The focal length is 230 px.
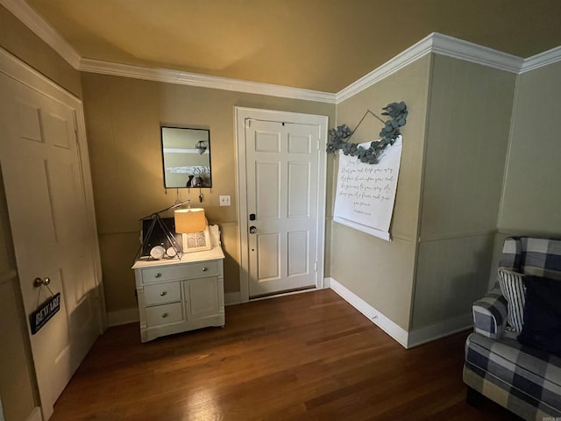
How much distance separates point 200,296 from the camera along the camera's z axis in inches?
80.0

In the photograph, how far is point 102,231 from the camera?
80.6 inches

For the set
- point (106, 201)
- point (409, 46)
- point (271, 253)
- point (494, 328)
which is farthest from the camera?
point (271, 253)

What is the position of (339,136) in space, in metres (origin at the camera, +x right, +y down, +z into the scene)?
(0.65, -0.81, 2.48)

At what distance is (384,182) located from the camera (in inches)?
77.5

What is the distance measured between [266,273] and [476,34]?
2.67m

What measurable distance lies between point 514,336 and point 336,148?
6.71ft

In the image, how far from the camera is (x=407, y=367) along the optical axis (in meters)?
1.70

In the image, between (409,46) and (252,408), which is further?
(409,46)

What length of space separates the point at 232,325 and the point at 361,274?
4.56 feet

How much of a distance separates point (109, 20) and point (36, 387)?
2198 mm

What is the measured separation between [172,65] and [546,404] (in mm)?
3236

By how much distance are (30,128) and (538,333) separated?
3.08 meters

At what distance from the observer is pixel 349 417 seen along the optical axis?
52.9 inches

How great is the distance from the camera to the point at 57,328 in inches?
58.6

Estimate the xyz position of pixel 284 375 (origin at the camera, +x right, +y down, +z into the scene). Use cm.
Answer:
(3, 119, 163)

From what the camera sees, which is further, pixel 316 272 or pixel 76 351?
pixel 316 272

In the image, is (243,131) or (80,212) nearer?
(80,212)

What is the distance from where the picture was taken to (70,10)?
1.32 meters

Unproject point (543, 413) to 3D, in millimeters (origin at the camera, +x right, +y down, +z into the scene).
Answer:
(1295, 998, 1113)

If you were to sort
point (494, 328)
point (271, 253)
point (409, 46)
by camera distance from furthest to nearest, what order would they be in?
point (271, 253)
point (409, 46)
point (494, 328)

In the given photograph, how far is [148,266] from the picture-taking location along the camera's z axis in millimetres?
1835

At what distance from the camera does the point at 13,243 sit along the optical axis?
116 cm
